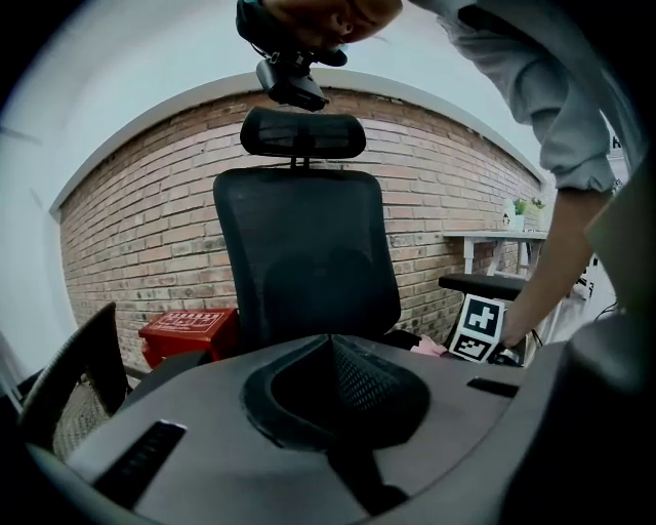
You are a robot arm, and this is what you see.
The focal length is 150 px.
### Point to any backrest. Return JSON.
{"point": [306, 256]}

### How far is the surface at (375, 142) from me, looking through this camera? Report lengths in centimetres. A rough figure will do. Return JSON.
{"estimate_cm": 58}

